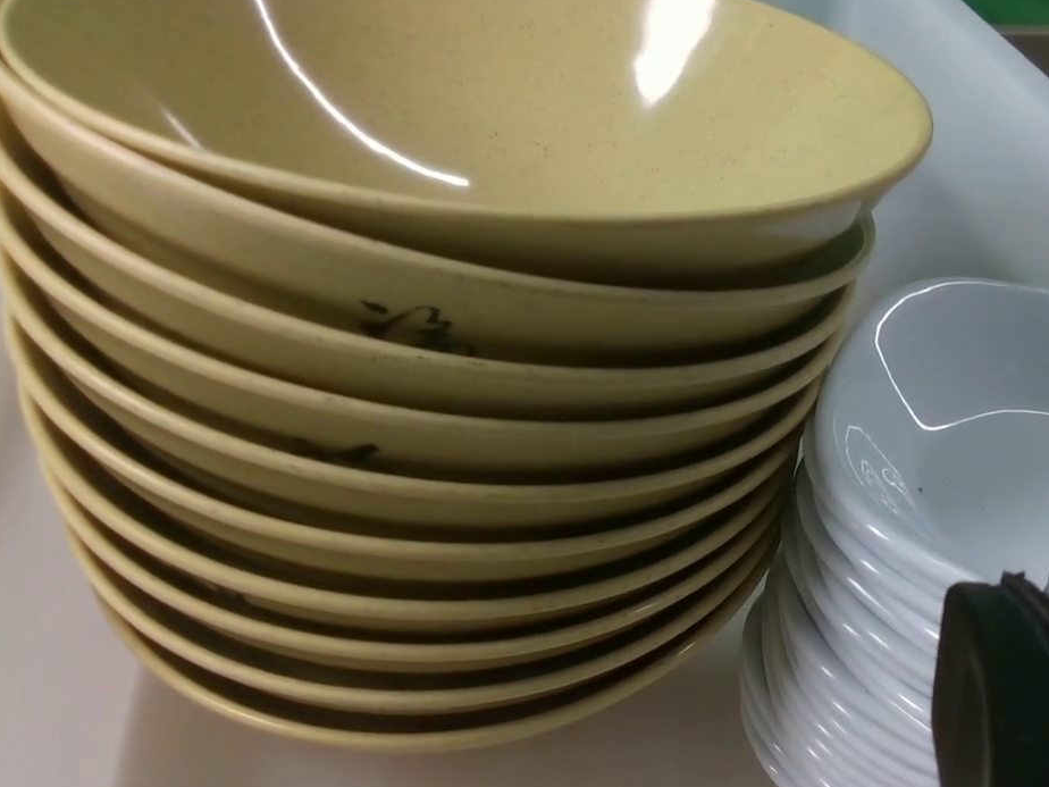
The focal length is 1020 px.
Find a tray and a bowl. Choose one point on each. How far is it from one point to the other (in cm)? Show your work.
Tray: at (1033, 206), depth ≈ 41.7 cm
Bowl: at (670, 134), depth ≈ 34.0 cm
Difference in the image plane ≈ 14.9 cm
Depth difference = 41.7 − 34.0 = 7.7 cm
Straight-line distance = √(difference in the image plane² + depth difference²) = √(14.9² + 7.7²) = 16.8 cm
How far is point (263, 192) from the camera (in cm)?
17.5
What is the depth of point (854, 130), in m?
0.294
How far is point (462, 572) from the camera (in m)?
0.218
